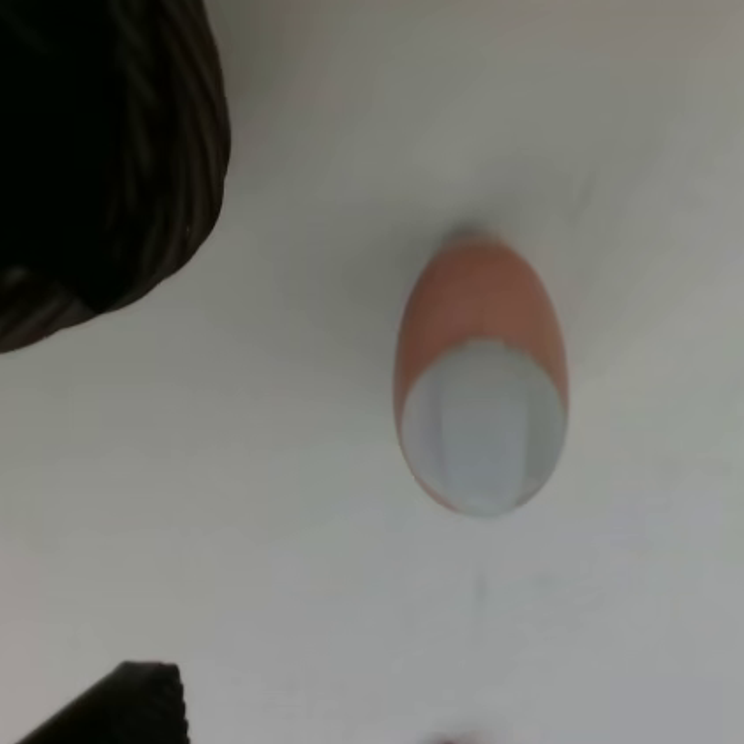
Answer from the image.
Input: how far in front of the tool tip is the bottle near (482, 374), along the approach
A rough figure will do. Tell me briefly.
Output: Estimated 6 centimeters.
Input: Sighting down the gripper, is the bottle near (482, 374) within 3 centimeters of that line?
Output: yes
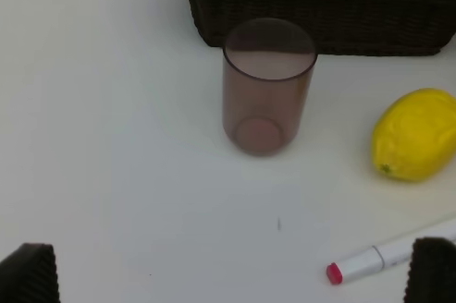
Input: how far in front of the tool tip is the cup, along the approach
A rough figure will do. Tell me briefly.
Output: Estimated 26 centimeters.
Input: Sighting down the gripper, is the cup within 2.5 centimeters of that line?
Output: no
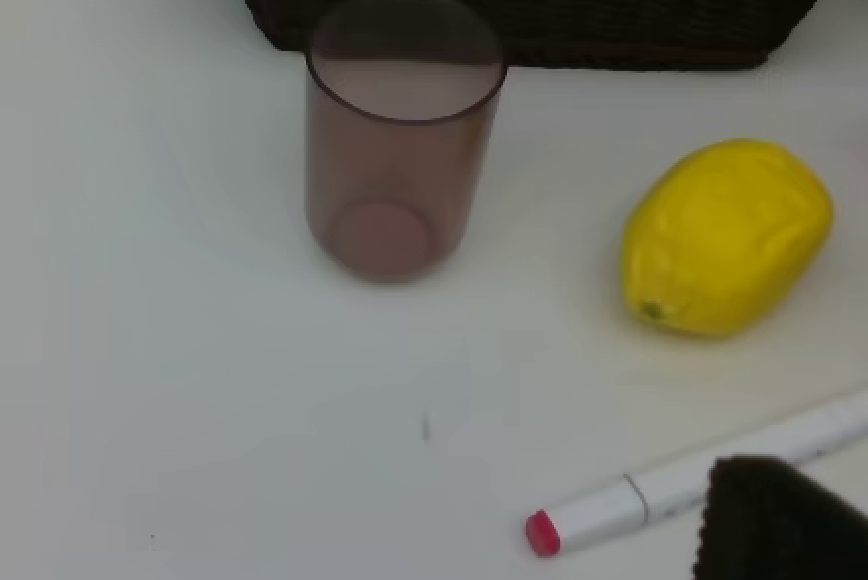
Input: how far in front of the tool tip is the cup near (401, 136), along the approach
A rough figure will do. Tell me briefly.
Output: Estimated 26 centimeters.
